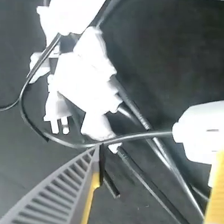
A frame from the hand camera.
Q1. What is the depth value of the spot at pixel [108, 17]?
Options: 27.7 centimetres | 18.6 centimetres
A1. 18.6 centimetres

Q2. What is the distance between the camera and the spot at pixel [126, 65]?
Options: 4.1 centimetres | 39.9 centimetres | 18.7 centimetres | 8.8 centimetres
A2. 18.7 centimetres

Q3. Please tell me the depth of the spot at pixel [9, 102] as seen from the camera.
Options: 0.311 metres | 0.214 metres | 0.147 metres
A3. 0.311 metres

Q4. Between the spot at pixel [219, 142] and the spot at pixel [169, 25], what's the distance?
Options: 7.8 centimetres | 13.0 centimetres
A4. 7.8 centimetres

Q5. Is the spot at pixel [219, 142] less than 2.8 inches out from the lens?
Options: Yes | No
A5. No

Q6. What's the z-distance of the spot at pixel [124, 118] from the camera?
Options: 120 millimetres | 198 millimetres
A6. 198 millimetres

